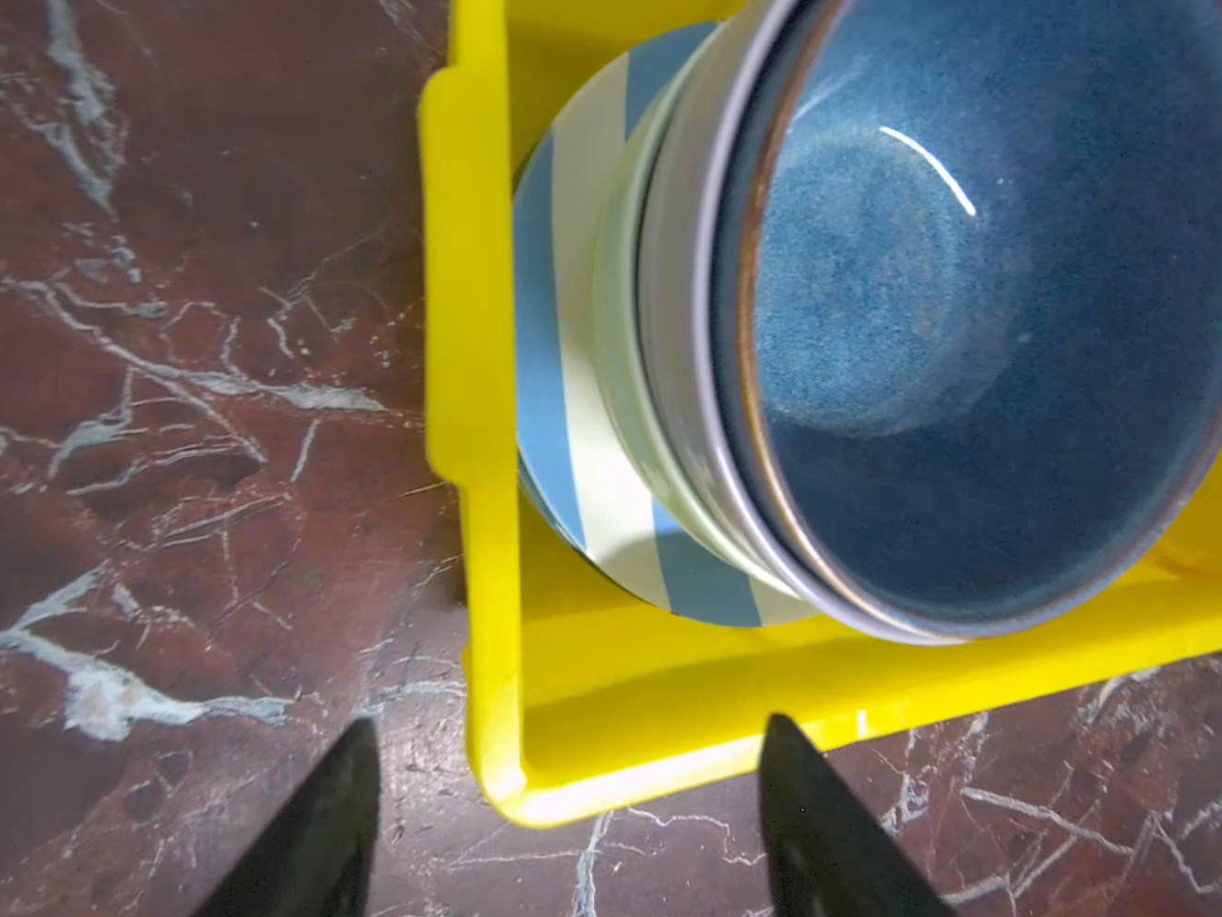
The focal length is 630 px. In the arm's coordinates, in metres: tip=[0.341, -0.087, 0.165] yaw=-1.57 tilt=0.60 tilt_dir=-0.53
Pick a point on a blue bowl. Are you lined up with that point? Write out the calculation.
Blue bowl: at (1009, 259)
Where the gripper would land if lowered straight down: (488, 637)
Offset right in the picture: about 0.142 m
Offset up in the picture: about 0.088 m
Picture right, in the arm's axes = (cos(yaw), sin(yaw)) = (cos(-1.57), sin(-1.57)) = (0.001, -1.000)
Picture up, in the arm's axes = (-sin(yaw), cos(yaw)) = (1.000, 0.001)
Move = offset right * picture right + offset up * picture up = 0.142 * (0.001, -1.000) + 0.088 * (1.000, 0.001) = (0.088, -0.142) m
Target = tip + move = (0.341, -0.087) + (0.088, -0.142) = (0.429, -0.229) m
Length of the move = sqrt(0.088^2 + (-0.142)^2) = 0.167 m
Lined up (within 0.02 m)? 0.167 >= 0.02, so no
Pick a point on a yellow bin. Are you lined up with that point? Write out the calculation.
Yellow bin: at (469, 318)
Where the gripper would land if lowered straight down: (488, 637)
Offset right in the picture: about -0.005 m
Offset up in the picture: about 0.068 m
Picture right, in the arm's axes = (cos(yaw), sin(yaw)) = (cos(-1.57), sin(-1.57)) = (0.001, -1.000)
Picture up, in the arm's axes = (-sin(yaw), cos(yaw)) = (1.000, 0.001)
Move = offset right * picture right + offset up * picture up = -0.005 * (0.001, -1.000) + 0.068 * (1.000, 0.001) = (0.068, 0.005) m
Target = tip + move = (0.341, -0.087) + (0.068, 0.005) = (0.409, -0.082) m
Length of the move = sqrt(0.068^2 + 0.005^2) = 0.068 m
Lined up (within 0.02 m)? 0.068 >= 0.02, so no
